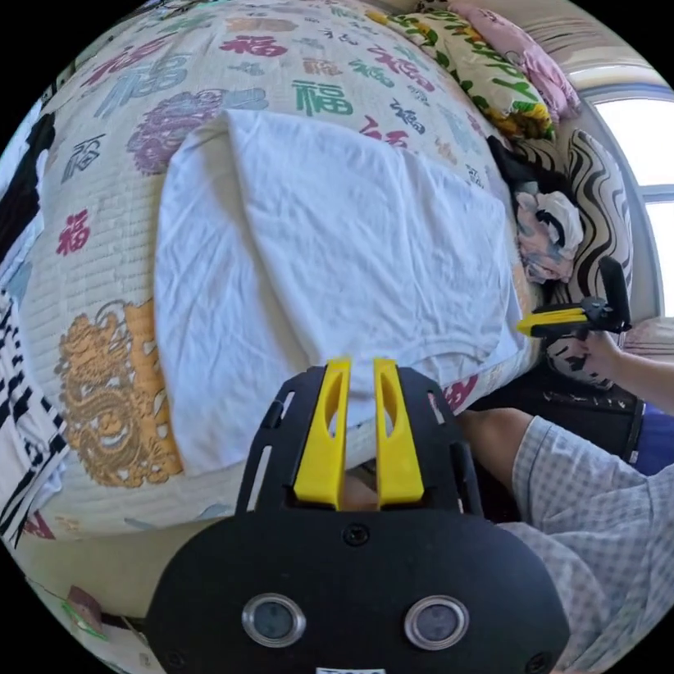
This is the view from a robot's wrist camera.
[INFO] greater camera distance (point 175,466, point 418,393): Point 175,466
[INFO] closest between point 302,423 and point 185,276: Point 302,423
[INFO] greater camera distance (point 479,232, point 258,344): Point 479,232
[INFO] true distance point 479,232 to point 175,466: 0.56m
